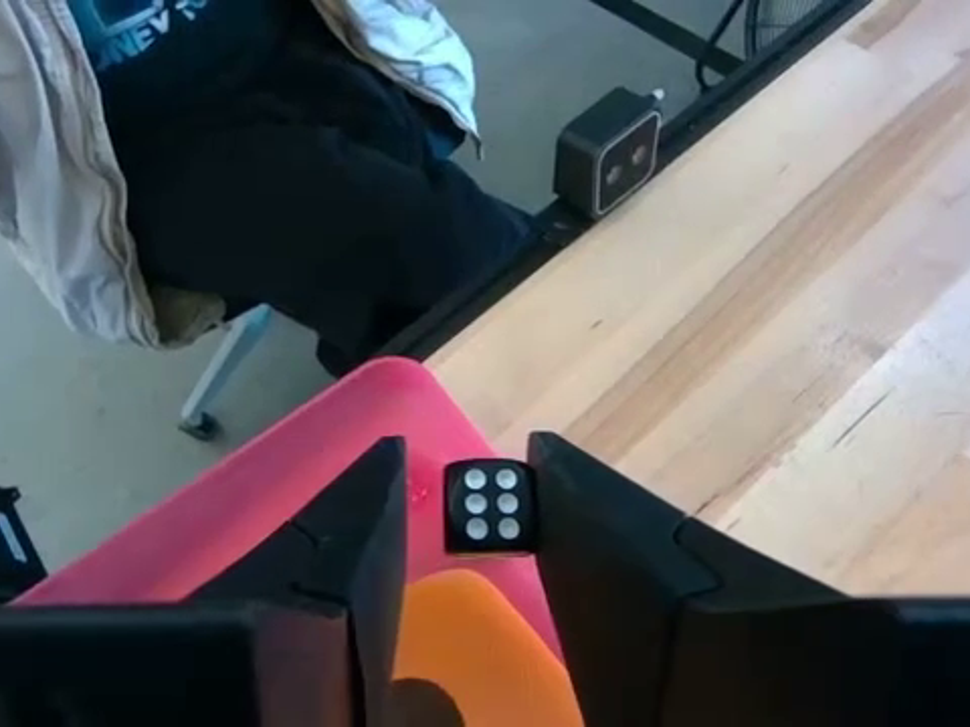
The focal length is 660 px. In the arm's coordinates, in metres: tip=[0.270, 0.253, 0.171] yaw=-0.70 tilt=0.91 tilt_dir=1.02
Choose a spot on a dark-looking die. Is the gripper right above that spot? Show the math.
Dark-looking die: pixel (492, 505)
Spot straight below the gripper: (481, 472)
Error right in the image ~ 0.001 m
Error up in the image ~ -0.008 m
Image right, in the arm's axes = (cos(yaw), sin(yaw)) = (cos(-0.70), sin(-0.70)) = (0.765, -0.644)
Image up, in the arm's axes = (-sin(yaw), cos(yaw)) = (0.644, 0.765)
Move = error right * image right + error up * image up = 0.001 * (0.765, -0.644) + (-0.008) * (0.644, 0.765) = (-0.004, -0.007) m
Goal = tip + move = (0.270, 0.253) + (-0.004, -0.007) = (0.266, 0.246) m
Length of the move = sqrt((-0.004)**2 + (-0.007)**2) = 0.008 m
Lined up (within 0.02 m)? 0.008 < 0.02, so yes
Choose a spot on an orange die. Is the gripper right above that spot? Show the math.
Orange die: pixel (461, 647)
Spot straight below the gripper: (481, 472)
Error right in the image ~ -0.008 m
Error up in the image ~ -0.023 m
Image right, in the arm's axes = (cos(yaw), sin(yaw)) = (cos(-0.70), sin(-0.70)) = (0.765, -0.644)
Image up, in the arm's axes = (-sin(yaw), cos(yaw)) = (0.644, 0.765)
Move = error right * image right + error up * image up = -0.008 * (0.765, -0.644) + (-0.023) * (0.644, 0.765) = (-0.021, -0.012) m
Goal = tip + move = (0.270, 0.253) + (-0.021, -0.012) = (0.249, 0.241) m
Length of the move = sqrt((-0.021)**2 + (-0.012)**2) = 0.024 m
Lined up (within 0.02 m)? 0.024 >= 0.02, so no
